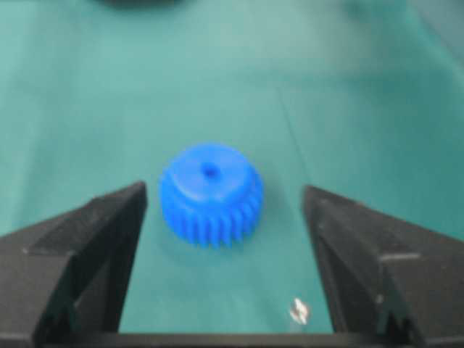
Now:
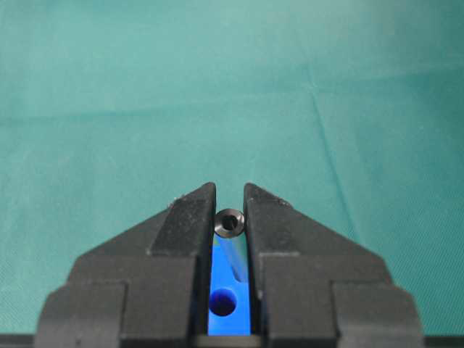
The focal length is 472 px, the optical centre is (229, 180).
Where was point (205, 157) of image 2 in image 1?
[201, 117]
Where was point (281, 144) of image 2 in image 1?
[254, 111]
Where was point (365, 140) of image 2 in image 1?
[312, 109]
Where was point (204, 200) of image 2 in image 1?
on the gripper
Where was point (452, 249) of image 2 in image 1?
[368, 169]
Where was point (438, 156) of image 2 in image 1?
[362, 119]
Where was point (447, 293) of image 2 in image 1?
[364, 192]
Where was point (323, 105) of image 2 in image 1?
[284, 89]
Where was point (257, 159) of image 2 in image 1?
[237, 119]
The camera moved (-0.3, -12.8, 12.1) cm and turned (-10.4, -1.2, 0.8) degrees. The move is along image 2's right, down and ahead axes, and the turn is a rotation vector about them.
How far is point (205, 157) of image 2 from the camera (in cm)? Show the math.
In image 1: (201, 117)
Lens distortion: small
With the camera's turn undone = (201, 117) rotated by (10.4, 1.2, -0.8) degrees = (208, 27)
Disparity in y = 27 - 157 = -130 px
Pixels from centre = 27 - 180 = -153 px
Depth = (focal length × move down - pixels from centre × move ahead) / disparity = (472 × (-12.8) - (-153) × 12.1) / (-130) = (-6041.6 - (-1851.3)) / (-130) = -4190.3 / (-130) = 32.2 cm
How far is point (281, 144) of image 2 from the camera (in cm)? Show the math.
In image 1: (254, 111)
Lens distortion: small
With the camera's turn undone = (254, 111) rotated by (10.4, 1.2, -0.8) degrees = (264, 19)
Disparity in y = 19 - 144 = -125 px
Pixels from centre = 19 - 180 = -161 px
Depth = (focal length × move down - pixels from centre × move ahead) / disparity = (472 × (-12.8) - (-161) × 12.1) / (-125) = (-6041.6 - (-1948.1)) / (-125) = -4093.5 / (-125) = 32.7 cm
